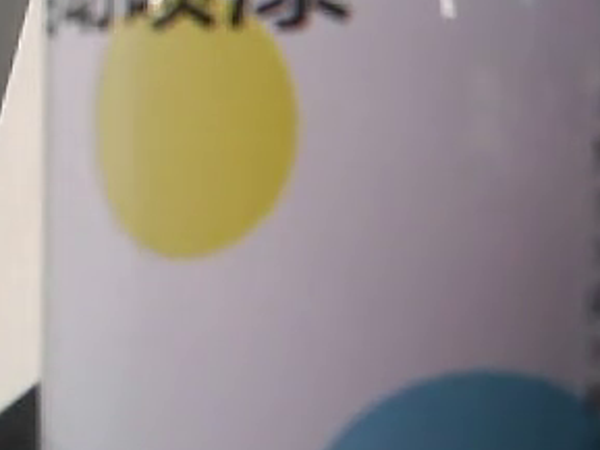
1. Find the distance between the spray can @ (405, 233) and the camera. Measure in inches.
2.7 inches.
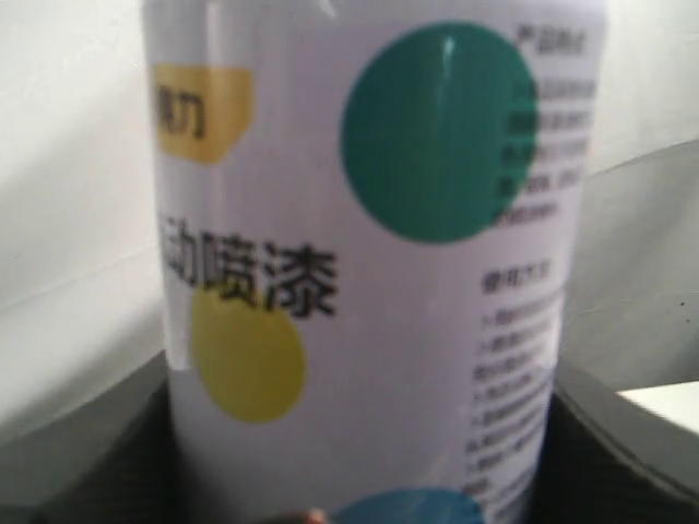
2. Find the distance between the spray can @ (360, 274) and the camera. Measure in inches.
2.5 inches.
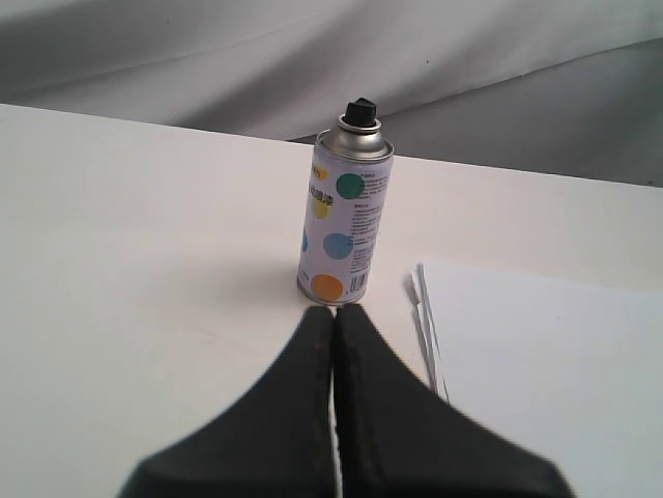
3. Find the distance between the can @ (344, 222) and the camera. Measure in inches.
14.8 inches.
